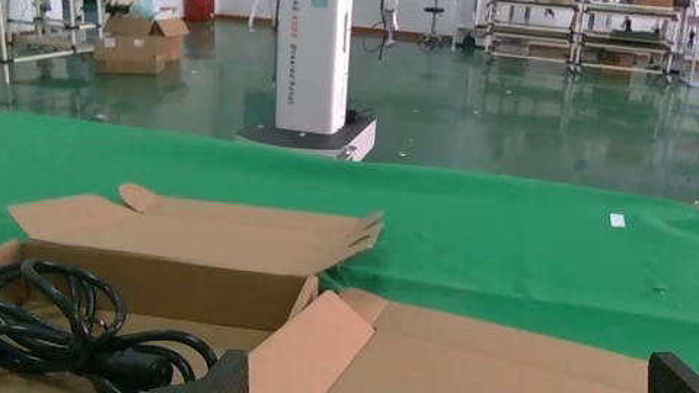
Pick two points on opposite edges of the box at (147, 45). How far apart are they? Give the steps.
Physical span ≈ 70.9 cm
Opposite edges: (95, 45), (181, 45)
Span in pixels = 181 − 95 = 86 px
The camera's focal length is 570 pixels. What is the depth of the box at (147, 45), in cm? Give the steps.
Distance from the camera = focal length × physical span ÷ span in pixels = 570 × 70.9 ÷ 86 = 469.9 cm
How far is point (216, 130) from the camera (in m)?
3.530
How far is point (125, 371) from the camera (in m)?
0.359
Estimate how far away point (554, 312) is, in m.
0.504
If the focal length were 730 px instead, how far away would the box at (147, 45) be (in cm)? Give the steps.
Distance from the camera = focal length × physical span ÷ span in pixels = 730 × 70.9 ÷ 86 = 601.8 cm
